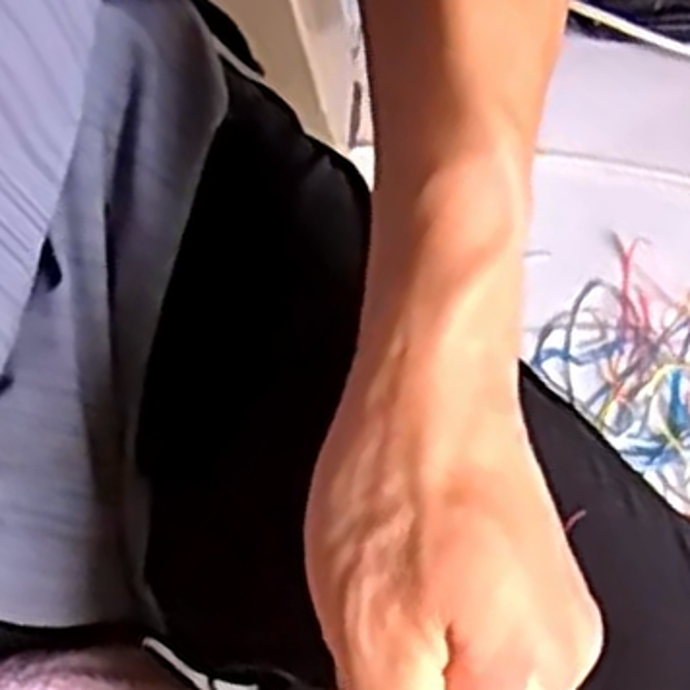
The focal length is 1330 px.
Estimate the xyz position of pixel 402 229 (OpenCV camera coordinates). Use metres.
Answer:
(0.015, -0.030, 0.347)

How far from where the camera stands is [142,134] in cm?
44.1

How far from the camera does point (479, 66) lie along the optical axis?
344 millimetres

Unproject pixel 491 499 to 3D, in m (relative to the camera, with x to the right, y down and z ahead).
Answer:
(0.036, 0.037, 0.321)

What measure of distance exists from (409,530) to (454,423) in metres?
0.03

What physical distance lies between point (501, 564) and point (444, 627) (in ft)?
0.06

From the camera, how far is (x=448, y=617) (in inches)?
12.13

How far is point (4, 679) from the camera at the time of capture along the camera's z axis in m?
0.42

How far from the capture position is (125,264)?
43.0 centimetres

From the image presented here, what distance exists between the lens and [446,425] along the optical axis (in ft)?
1.06

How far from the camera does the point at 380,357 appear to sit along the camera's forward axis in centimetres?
33.6

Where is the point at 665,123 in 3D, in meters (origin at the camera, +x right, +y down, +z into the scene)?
(0.216, -0.150, 0.870)

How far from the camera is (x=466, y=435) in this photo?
0.33 metres

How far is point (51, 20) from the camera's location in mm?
317
